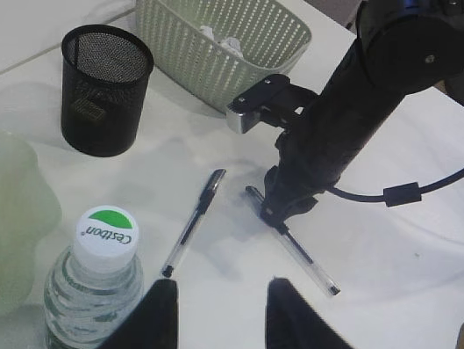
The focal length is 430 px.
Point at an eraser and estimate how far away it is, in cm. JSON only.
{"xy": [92, 106], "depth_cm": 40.7}
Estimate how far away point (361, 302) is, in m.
0.46
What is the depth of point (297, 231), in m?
0.49
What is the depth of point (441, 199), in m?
0.60
